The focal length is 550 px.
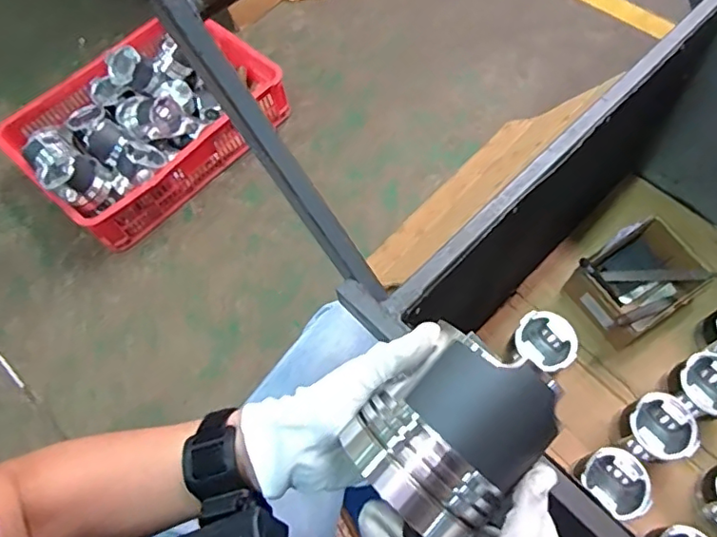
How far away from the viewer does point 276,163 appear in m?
0.511

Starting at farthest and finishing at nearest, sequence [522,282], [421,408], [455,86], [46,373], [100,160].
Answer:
[455,86]
[100,160]
[46,373]
[522,282]
[421,408]

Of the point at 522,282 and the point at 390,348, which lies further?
the point at 522,282

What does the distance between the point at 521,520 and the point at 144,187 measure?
1.182m

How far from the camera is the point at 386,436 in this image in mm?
330

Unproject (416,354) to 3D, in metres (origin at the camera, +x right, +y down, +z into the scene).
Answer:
(0.035, 0.052, 0.330)

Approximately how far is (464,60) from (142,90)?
88.6 cm

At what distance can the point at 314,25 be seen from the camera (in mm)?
1690

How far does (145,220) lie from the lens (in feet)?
4.459

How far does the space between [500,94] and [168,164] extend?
909 millimetres

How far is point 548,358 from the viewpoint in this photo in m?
0.924

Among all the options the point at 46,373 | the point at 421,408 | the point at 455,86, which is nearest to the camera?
the point at 421,408

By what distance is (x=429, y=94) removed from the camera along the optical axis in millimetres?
1531

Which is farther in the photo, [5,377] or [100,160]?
[100,160]

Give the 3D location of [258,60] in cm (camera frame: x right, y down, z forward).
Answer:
(-27.4, -57.6, 151.2)

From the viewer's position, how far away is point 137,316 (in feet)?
4.234

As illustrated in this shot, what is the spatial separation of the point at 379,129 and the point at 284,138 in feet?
0.884

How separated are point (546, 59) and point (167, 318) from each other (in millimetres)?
1232

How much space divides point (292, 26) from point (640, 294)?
4.182 feet

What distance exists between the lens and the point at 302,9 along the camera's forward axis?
1.710 meters

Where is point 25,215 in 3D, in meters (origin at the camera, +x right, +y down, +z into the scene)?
(-0.829, -0.135, 1.421)

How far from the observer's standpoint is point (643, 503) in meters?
0.775

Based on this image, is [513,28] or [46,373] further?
[513,28]
